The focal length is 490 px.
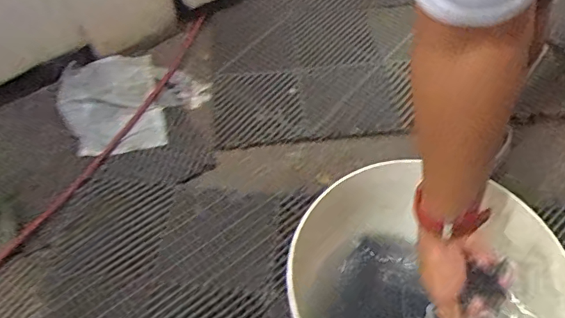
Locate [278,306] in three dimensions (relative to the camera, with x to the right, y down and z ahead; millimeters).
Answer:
(-7, 251, 834)

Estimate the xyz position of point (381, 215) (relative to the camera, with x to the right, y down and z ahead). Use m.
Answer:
(0.151, 0.085, 0.743)

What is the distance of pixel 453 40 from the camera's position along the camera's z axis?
1.271 ft

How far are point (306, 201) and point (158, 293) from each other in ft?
1.044

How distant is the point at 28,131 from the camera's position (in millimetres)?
974

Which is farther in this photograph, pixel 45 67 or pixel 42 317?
pixel 45 67

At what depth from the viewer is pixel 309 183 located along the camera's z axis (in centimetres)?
98.2

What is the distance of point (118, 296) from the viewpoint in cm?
81.8

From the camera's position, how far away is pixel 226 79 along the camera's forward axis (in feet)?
3.760

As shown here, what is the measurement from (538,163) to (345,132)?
39.6cm

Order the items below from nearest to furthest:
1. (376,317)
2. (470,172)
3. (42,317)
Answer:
1. (470,172)
2. (376,317)
3. (42,317)

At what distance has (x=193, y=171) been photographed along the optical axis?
1002 millimetres

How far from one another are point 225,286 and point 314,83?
19.92 inches

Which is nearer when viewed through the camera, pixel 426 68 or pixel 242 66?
pixel 426 68

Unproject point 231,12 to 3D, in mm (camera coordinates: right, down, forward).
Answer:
(-125, -356, 1196)

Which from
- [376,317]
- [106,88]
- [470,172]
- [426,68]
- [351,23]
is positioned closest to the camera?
[426,68]

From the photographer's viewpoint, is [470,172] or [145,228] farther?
[145,228]

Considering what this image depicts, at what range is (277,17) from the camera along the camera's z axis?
48.18 inches

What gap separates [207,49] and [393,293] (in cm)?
74.3

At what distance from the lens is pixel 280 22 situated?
121.6 centimetres

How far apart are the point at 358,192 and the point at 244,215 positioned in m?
0.276

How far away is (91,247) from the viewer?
888mm

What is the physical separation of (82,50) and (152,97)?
213mm
